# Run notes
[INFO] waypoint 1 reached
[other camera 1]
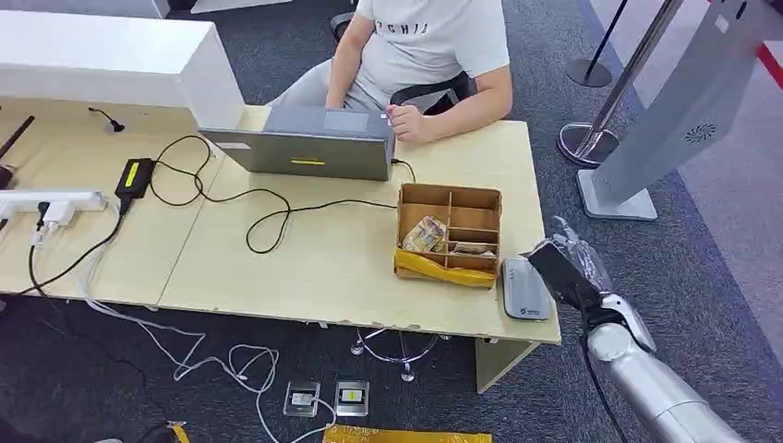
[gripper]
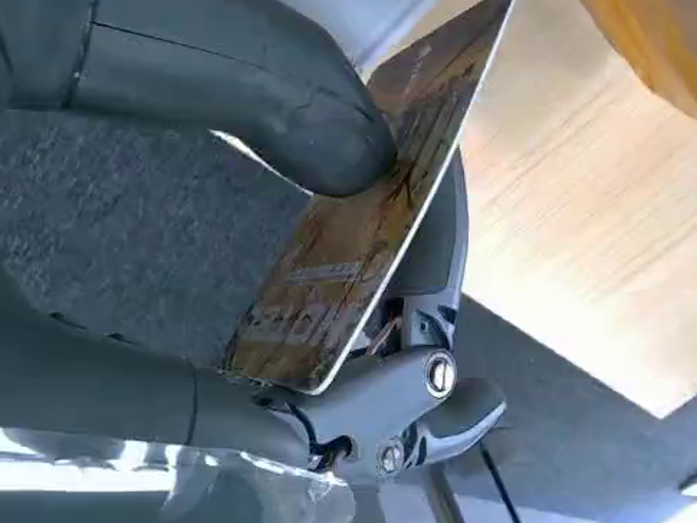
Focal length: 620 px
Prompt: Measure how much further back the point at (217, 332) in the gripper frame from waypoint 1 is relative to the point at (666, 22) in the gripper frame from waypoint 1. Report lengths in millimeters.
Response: 1276

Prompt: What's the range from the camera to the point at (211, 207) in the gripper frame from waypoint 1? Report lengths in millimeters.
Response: 1189

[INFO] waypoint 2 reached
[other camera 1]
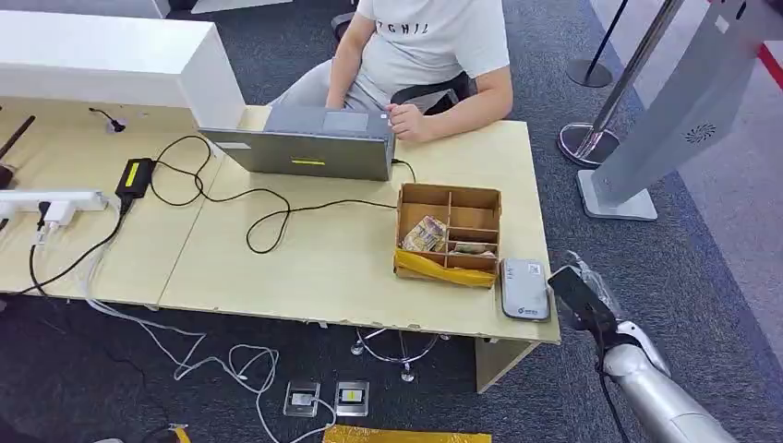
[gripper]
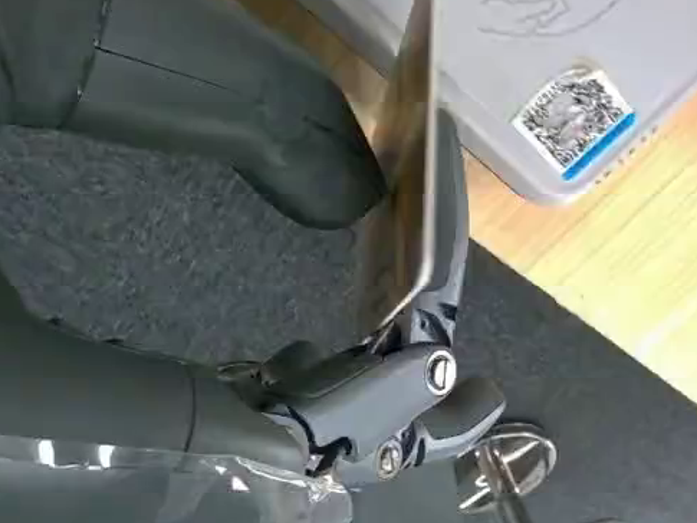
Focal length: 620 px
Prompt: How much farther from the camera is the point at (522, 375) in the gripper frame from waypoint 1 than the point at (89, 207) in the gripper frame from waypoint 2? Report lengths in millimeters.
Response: 988

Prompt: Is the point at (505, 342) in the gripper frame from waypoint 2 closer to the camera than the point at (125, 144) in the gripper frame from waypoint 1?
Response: no

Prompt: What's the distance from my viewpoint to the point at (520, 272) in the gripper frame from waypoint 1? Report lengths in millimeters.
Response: 336

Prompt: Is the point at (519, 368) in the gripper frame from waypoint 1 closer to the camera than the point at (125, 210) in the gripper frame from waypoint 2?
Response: no

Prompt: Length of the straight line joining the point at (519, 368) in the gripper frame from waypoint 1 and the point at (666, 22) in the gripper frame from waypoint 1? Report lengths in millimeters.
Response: 1863

